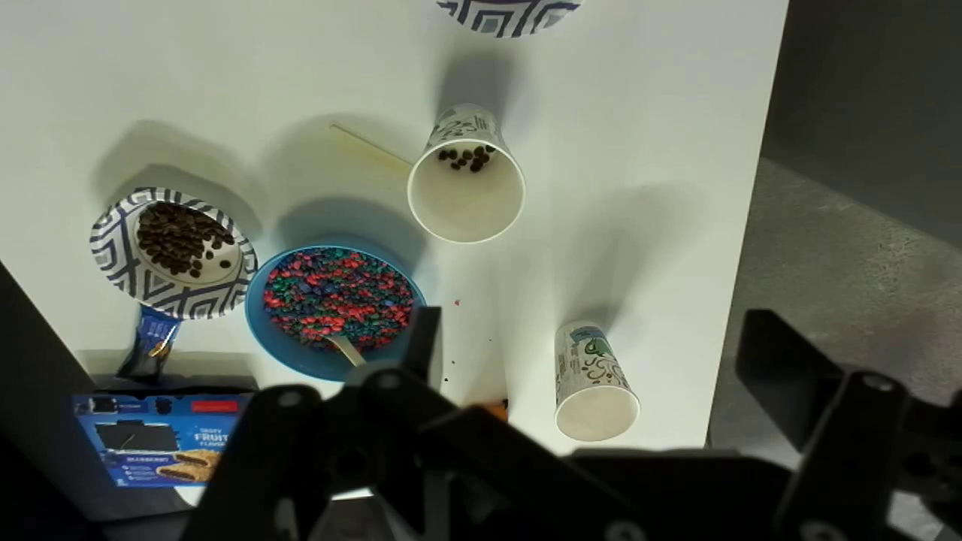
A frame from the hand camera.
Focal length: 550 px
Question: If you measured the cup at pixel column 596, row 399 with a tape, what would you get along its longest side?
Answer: 12.4 centimetres

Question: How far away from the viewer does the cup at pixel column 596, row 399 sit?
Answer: 55.5 centimetres

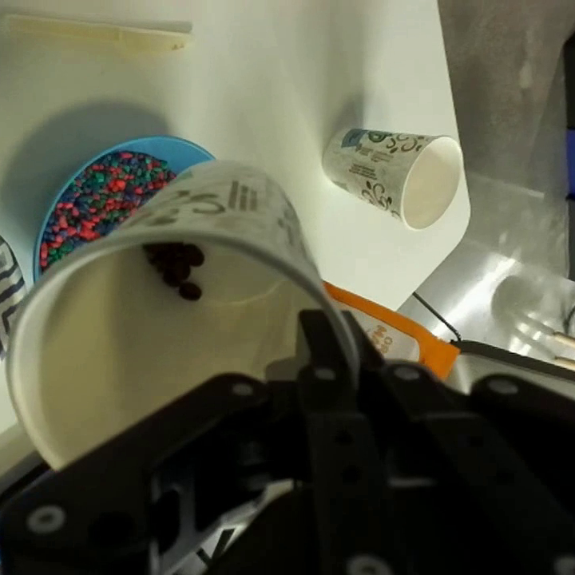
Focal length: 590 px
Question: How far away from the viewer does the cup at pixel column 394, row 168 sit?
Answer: 52.1 centimetres

